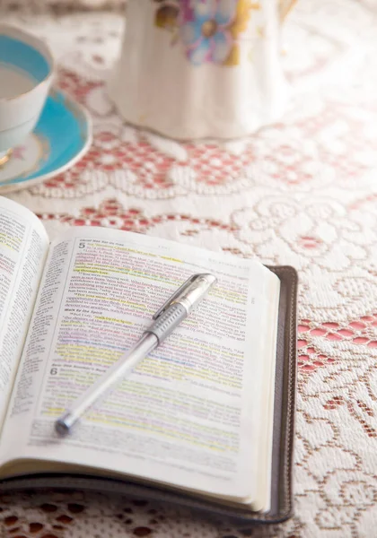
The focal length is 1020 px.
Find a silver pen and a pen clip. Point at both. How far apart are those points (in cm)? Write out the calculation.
Silver pen: pixel (143, 344), depth ≈ 57.8 cm
Pen clip: pixel (175, 296), depth ≈ 60.9 cm
Difference in the image plane ≈ 3.2 cm
Depth difference = 60.9 - 57.8 = 3.1 cm
Straight-line distance = √(difference in the image plane² + depth difference²) = √(3.2² + 3.1²) = 4.5 cm
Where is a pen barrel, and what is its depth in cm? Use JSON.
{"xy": [107, 382], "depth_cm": 55.6}
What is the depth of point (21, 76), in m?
0.750
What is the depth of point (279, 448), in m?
0.563
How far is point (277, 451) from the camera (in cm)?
56.2
